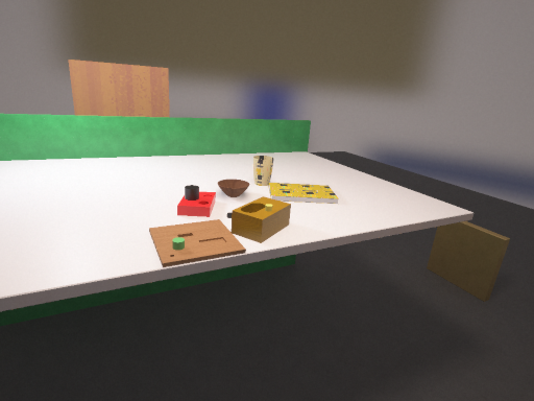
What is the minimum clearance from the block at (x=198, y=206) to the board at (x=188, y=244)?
48 mm
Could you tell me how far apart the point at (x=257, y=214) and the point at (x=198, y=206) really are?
217 mm
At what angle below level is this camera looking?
19 degrees
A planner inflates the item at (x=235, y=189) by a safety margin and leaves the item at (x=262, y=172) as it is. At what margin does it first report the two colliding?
104 mm
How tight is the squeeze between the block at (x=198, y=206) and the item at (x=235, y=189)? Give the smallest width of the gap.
36 mm
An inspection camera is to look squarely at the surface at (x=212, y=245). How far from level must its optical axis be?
85 degrees
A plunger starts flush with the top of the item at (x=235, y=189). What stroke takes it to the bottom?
43 mm
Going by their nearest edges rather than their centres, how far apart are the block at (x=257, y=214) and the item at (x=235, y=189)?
157 mm
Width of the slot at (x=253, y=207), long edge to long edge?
46 mm
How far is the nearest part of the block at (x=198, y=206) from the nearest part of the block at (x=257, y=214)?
117 mm
